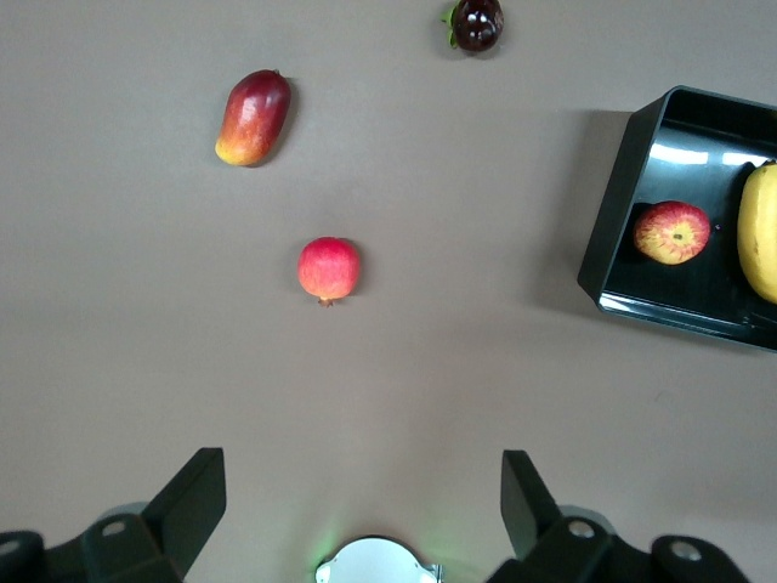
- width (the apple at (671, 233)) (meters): 0.078
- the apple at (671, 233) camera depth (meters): 0.532
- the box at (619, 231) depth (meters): 0.509
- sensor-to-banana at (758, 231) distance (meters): 0.553
